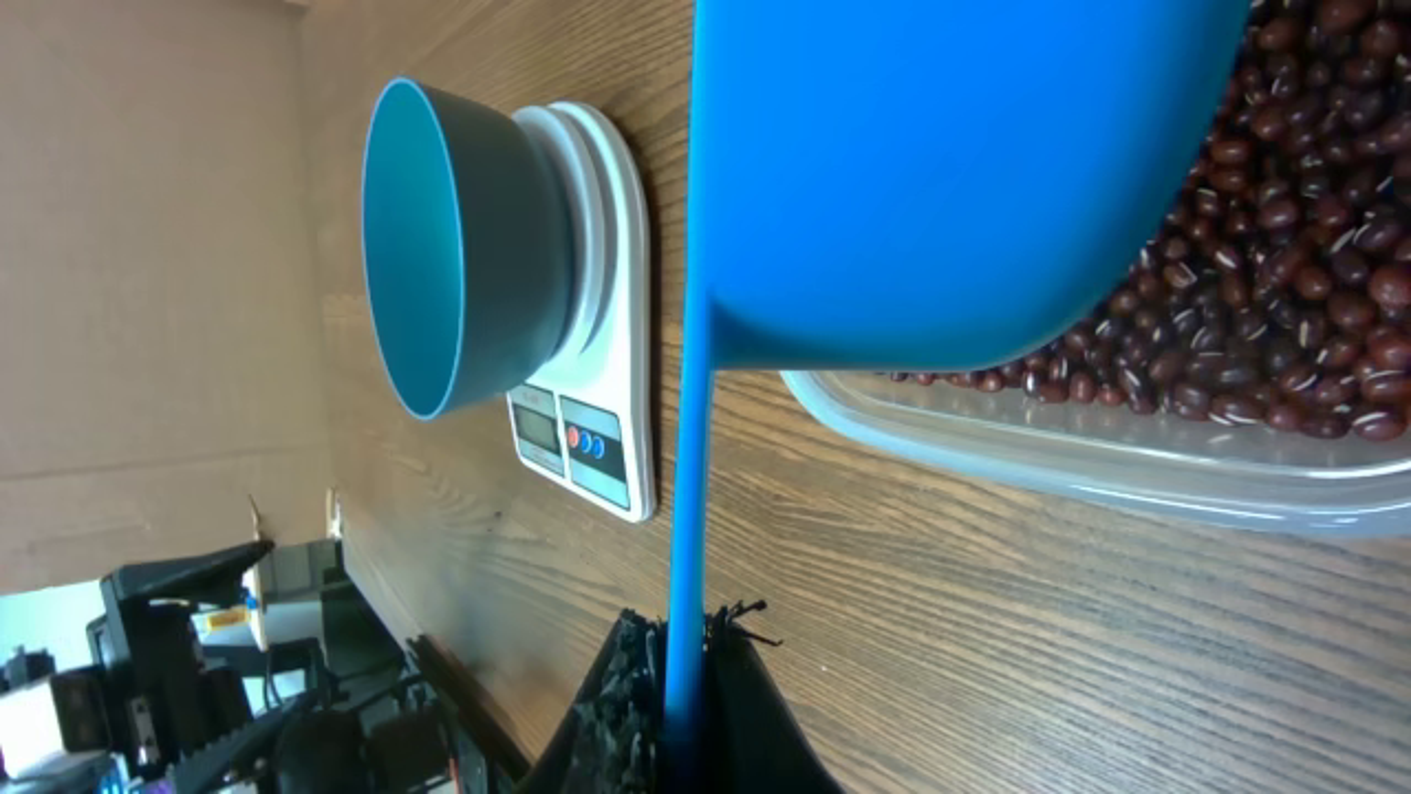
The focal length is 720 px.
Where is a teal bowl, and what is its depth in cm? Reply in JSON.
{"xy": [468, 241], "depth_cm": 29.4}
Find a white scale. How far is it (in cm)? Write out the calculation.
Pixel: (580, 406)
Endpoints: (574, 104), (582, 496)
Apparent size = √((582 - 574)² + (496 - 104)²) = 392 px
True size ≈ 21.7 cm
Distance = focal length × true size / apparent size = 720 × 21.7 / 392 = 39.9 cm
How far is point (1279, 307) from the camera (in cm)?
14.4
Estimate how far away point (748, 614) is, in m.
0.337
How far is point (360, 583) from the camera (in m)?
1.023
